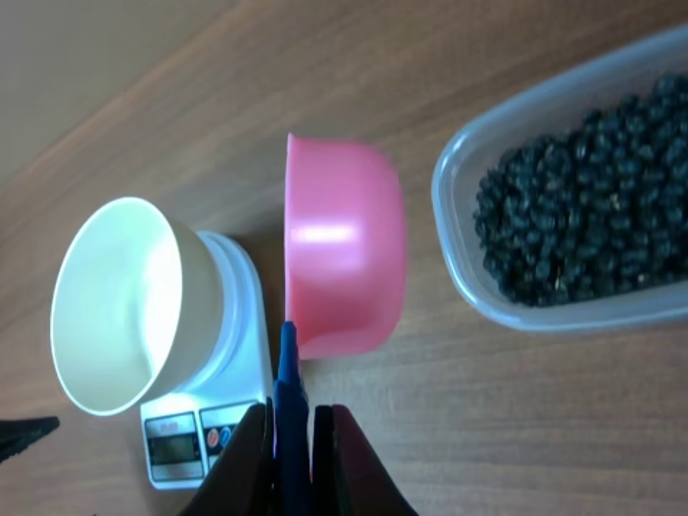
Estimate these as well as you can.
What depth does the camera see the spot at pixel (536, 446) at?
28.0 centimeters.
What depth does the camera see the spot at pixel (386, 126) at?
37.1 centimeters.
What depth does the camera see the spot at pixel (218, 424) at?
37.3 centimeters.
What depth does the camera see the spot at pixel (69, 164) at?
62.1 centimeters.
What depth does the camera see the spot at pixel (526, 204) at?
25.4 centimeters.
